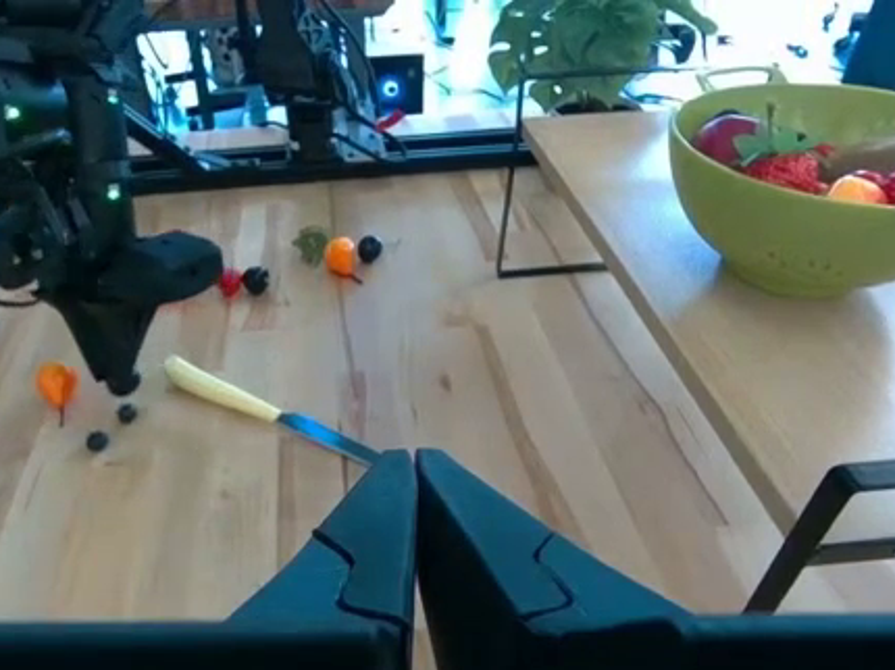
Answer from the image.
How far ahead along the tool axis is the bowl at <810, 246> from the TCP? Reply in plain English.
191 mm more.
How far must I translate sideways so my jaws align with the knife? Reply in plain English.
Something like 132 mm left.
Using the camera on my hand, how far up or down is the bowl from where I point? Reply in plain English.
Shift 5 mm up to line up.
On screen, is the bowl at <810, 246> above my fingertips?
Yes.
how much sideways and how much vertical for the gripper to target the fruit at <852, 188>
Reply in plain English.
195 mm right and 29 mm up should do it.
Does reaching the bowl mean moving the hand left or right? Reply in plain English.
Right, as far as I can tell.
